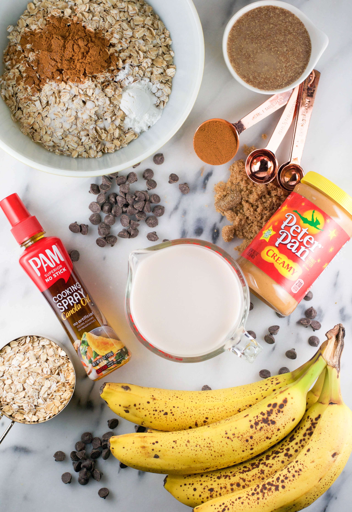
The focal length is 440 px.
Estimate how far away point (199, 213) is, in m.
0.451
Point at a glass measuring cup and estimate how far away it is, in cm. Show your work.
Position in the image: (239, 316)
Edges: (129, 261), (260, 351)
Size in pixels = √((260 − 129)² + (351 − 261)²) = 159 px
Physical size ≈ 14.2 cm
Depth = focal length × physical size / size in pixels = 440 × 14.2 / 159 = 39.3 cm
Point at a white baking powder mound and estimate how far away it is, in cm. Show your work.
Position in the image: (139, 107)
Edges: (135, 82), (143, 131)
Size in pixels = √((143 − 135)² + (131 − 82)²) = 50 px
Physical size ≈ 4.6 cm
Depth = focal length × physical size / size in pixels = 440 × 4.6 / 50 = 40.5 cm
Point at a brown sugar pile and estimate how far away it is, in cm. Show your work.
Position in the image: (246, 205)
Edges: (242, 252), (244, 162)
Size in pixels = √((244 − 242)² + (252 − 162)²) = 90 px
Physical size ≈ 9.0 cm
Depth = focal length × physical size / size in pixels = 440 × 9.0 / 90 = 44.0 cm
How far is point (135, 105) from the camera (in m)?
0.394
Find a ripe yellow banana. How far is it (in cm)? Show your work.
Position in the image: (190, 401)
Edges: (113, 410), (318, 393)
Size in pixels = √((318 − 113)² + (410 − 393)²) = 206 px
Physical size ≈ 17.7 cm
Depth = focal length × physical size / size in pixels = 440 × 17.7 / 206 = 37.8 cm
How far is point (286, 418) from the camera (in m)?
0.346
